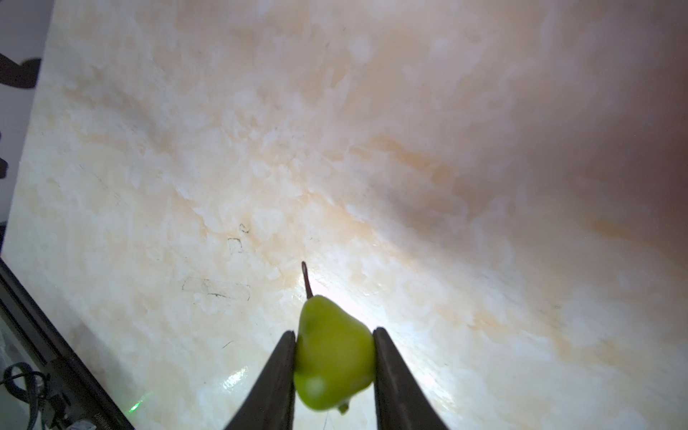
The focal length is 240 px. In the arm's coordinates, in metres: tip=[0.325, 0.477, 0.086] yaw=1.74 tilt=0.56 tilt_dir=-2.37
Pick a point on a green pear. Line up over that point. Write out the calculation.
Green pear: pixel (333, 357)
Where the gripper would land: (333, 343)
Error right in the picture ≈ 0.005 m
Error up in the picture ≈ 0.003 m
Picture right, in the arm's axes = (cos(yaw), sin(yaw)) = (cos(1.74), sin(1.74)) = (-0.168, 0.986)
Picture up, in the arm's axes = (-sin(yaw), cos(yaw)) = (-0.986, -0.168)
Move = error right · picture right + error up · picture up = 0.005 · (-0.168, 0.986) + 0.003 · (-0.986, -0.168) = (-0.004, 0.004) m
Target = tip + move = (0.325, 0.477) + (-0.004, 0.004) = (0.321, 0.481) m
Distance to move = √((-0.004)² + 0.004²) = 0.006 m
Lined up to begin with (within 0.02 m)? 0.006 < 0.02, so yes
